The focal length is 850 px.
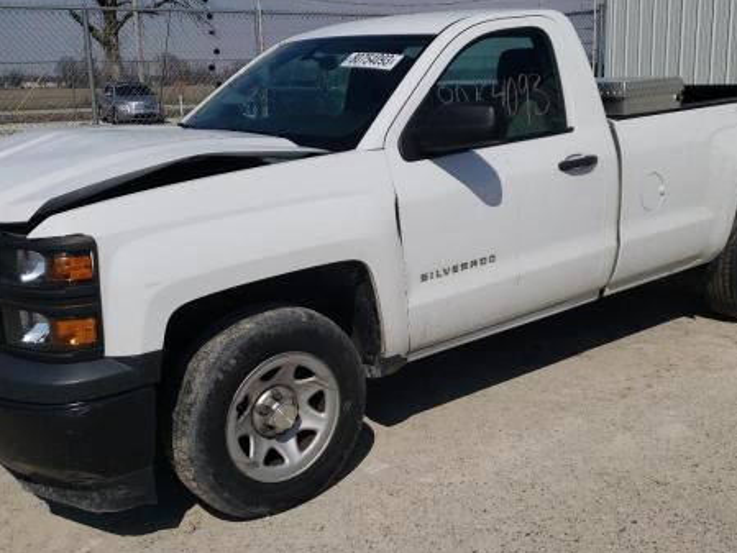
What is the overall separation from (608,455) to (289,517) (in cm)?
142

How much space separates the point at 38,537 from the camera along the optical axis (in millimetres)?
3304

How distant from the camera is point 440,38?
3780 mm

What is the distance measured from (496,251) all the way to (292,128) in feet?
3.54

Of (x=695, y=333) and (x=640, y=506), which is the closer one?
(x=640, y=506)

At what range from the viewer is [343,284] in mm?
3531

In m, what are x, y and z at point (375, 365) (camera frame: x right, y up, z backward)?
(0.03, -0.38, -3.63)

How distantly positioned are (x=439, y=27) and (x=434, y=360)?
1991mm

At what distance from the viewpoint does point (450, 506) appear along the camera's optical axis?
3378mm

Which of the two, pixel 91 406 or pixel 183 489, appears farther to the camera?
pixel 183 489

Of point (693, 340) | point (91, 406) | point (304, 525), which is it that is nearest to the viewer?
point (91, 406)

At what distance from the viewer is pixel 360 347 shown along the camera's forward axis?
3643 millimetres

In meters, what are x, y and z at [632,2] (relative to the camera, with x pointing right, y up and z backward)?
(3.50, 3.63, -11.11)

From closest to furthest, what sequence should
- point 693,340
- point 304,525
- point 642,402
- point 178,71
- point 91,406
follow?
point 91,406 < point 304,525 < point 642,402 < point 693,340 < point 178,71

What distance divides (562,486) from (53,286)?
6.94 ft

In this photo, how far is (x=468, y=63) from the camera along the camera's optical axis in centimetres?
391

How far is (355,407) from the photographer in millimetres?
3483

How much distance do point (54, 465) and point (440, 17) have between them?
267 centimetres

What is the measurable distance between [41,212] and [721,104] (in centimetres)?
380

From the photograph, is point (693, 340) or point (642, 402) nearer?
point (642, 402)

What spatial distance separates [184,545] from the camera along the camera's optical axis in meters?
3.22

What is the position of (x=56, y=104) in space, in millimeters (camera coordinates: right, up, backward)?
(-4093, 2265, -11158)

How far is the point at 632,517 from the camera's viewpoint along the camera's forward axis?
324 centimetres
